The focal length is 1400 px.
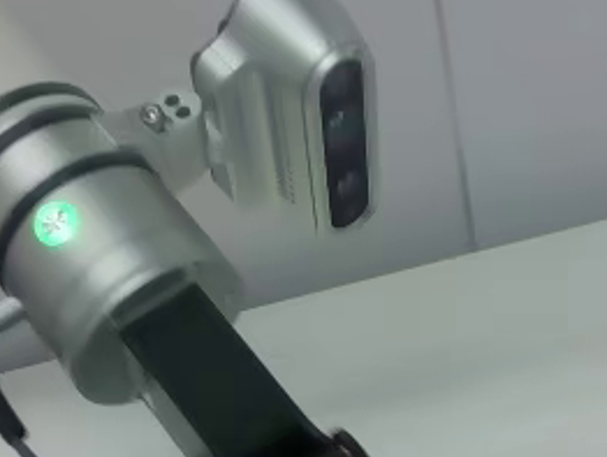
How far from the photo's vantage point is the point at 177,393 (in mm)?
382

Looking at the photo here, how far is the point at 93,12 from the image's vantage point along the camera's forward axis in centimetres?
83.8

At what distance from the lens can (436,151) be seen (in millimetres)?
911

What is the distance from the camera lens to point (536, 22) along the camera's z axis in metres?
0.89

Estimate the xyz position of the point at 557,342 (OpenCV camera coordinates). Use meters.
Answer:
(0.129, 0.058, 0.715)

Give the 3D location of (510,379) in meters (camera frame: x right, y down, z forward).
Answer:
(0.101, 0.074, 0.684)

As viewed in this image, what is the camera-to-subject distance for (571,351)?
69.9 centimetres

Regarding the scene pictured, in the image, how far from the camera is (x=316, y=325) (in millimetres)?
810

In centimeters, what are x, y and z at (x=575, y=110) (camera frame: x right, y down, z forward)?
(17.6, -7.6, 91.8)

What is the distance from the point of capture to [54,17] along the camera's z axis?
0.83 metres

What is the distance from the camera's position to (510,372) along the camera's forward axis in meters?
0.69

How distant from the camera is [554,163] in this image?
3.042 ft
